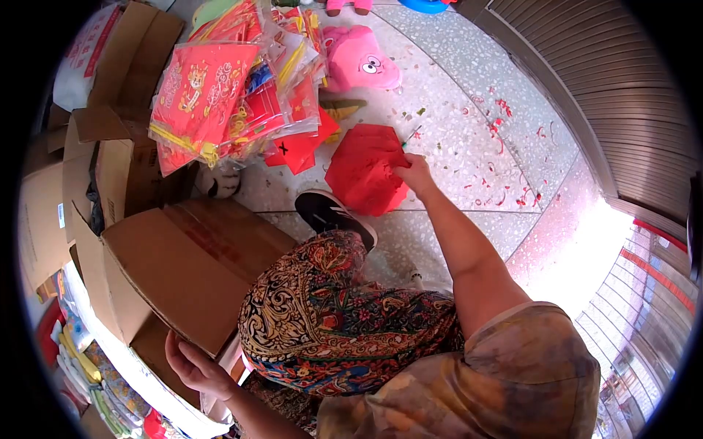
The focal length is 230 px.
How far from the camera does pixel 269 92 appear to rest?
0.980ft

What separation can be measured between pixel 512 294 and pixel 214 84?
1.568ft

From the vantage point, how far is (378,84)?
432mm

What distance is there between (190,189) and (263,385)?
2.012 feet

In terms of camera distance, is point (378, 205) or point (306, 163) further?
point (378, 205)

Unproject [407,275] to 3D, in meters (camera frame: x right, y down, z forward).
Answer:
(0.127, 0.135, 0.628)

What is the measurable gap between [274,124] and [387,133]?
10.02 inches

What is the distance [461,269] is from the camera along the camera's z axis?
0.307 m

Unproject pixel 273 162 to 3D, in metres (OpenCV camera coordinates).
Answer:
(-0.211, -0.155, 0.483)

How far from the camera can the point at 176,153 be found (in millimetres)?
283

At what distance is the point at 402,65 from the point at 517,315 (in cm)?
59.5

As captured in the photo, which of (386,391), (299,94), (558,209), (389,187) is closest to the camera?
(386,391)

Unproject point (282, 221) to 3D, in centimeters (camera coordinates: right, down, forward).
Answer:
(-22.7, -2.0, 60.1)

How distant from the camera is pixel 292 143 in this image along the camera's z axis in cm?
42.3

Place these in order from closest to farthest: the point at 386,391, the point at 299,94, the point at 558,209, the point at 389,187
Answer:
the point at 386,391
the point at 299,94
the point at 389,187
the point at 558,209

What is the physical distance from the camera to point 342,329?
196mm

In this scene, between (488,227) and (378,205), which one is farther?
(488,227)

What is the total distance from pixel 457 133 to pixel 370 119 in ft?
0.749

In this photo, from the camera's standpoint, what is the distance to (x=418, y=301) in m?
0.295

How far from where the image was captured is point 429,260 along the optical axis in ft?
2.036

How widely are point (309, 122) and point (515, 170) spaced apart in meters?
0.561

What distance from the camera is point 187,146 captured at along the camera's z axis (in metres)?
0.248
